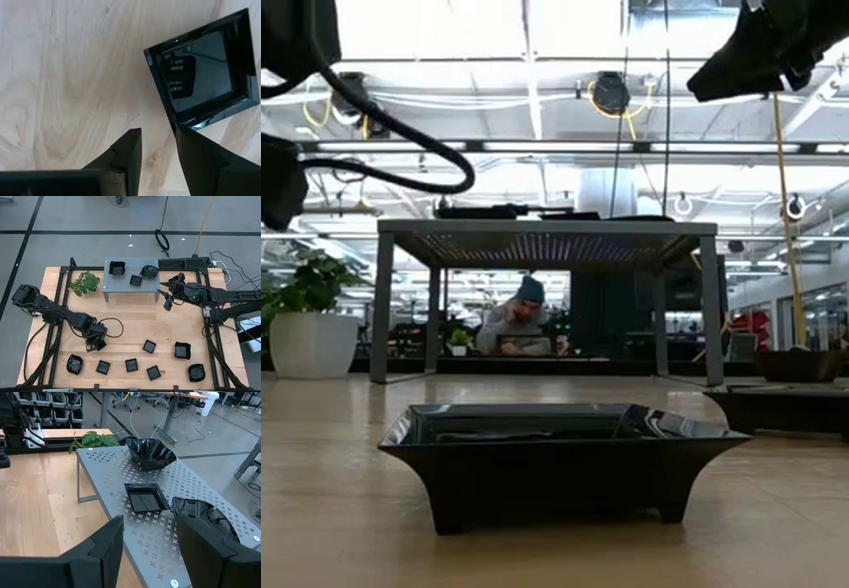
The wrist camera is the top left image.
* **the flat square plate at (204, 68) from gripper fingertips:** 4.8 cm
